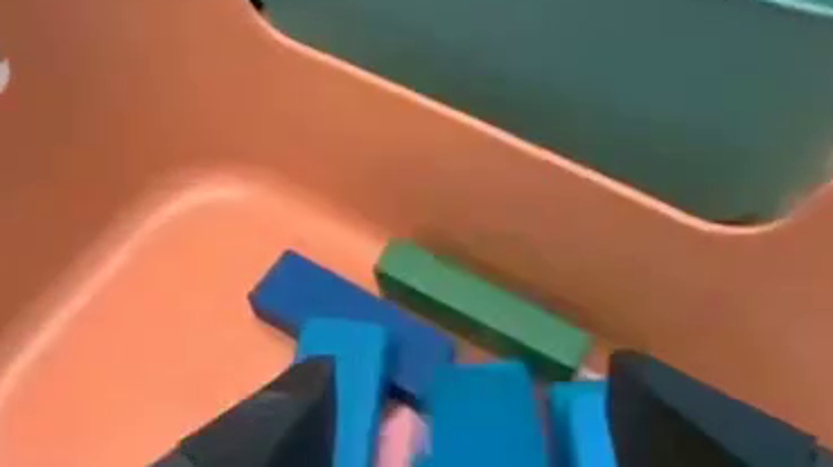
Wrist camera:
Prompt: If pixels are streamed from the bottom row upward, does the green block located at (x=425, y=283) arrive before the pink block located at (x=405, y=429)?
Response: No

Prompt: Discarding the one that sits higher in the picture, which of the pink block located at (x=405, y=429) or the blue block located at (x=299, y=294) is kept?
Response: The pink block

